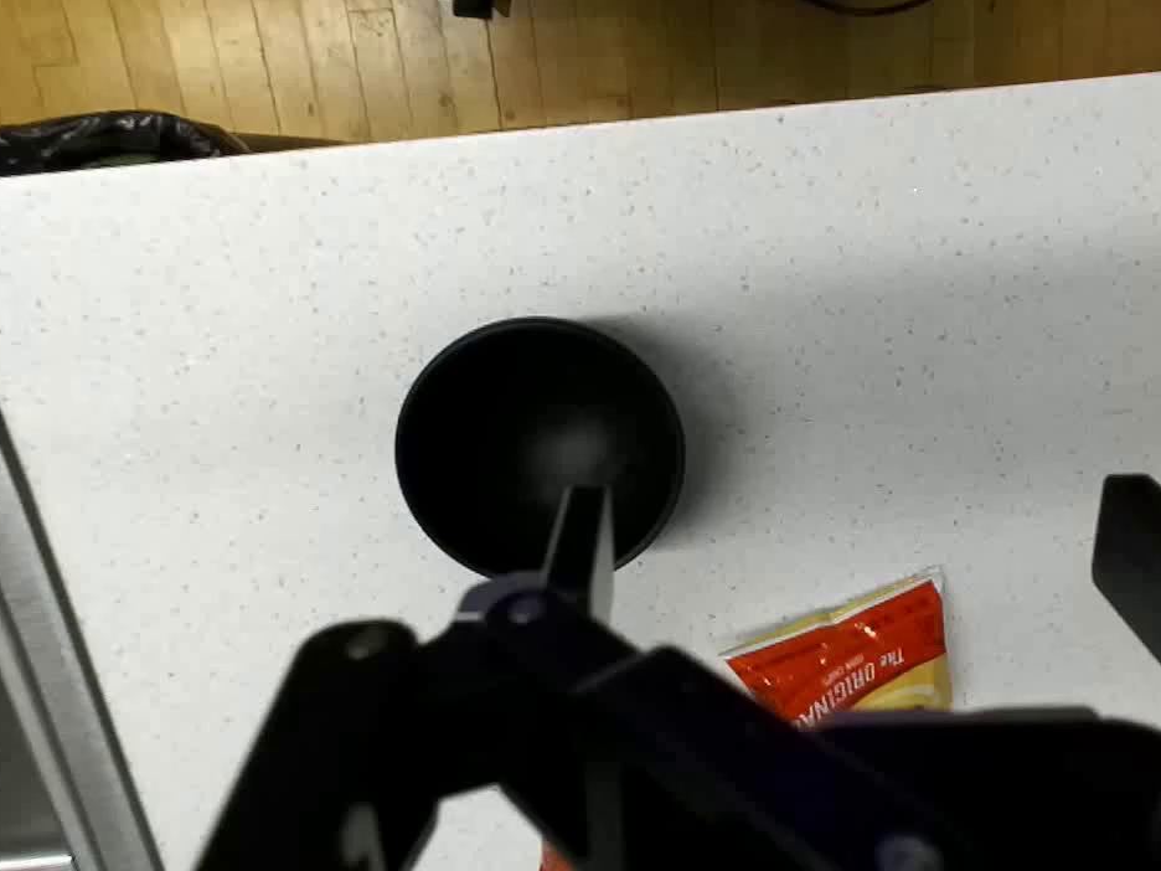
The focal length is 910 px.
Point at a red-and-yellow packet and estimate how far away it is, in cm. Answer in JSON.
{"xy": [856, 648], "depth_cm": 45.7}
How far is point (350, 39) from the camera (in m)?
1.43
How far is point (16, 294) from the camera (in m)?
0.41
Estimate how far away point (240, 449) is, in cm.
43.9
